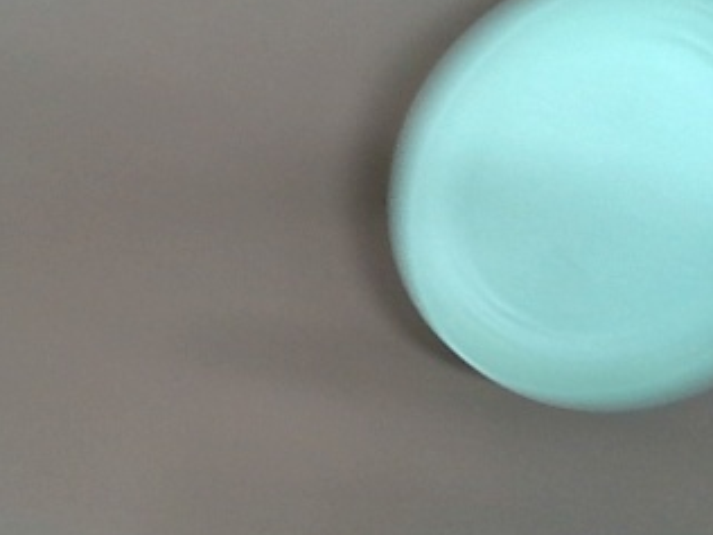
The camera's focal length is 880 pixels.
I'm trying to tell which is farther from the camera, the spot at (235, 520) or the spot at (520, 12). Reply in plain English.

the spot at (235, 520)

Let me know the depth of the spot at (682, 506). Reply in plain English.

54.7 cm from the camera.

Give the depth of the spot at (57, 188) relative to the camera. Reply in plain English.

The camera is 44.1 cm from the spot at (57, 188).

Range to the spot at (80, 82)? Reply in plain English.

The spot at (80, 82) sits about 42.6 cm away.

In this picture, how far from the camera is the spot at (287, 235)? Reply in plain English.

I'd say 46.6 cm.

